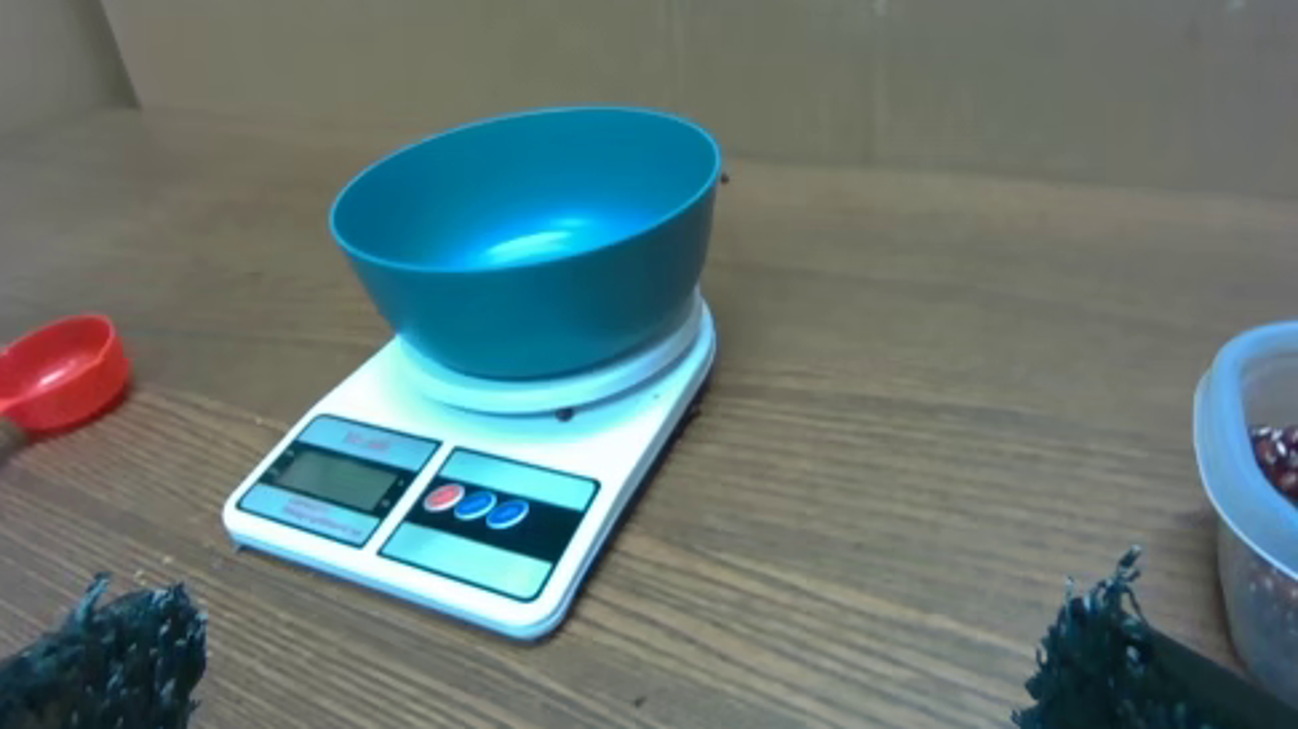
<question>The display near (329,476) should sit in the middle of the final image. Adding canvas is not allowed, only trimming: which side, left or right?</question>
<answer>right</answer>
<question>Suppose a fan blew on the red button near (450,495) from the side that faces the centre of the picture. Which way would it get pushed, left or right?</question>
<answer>left</answer>
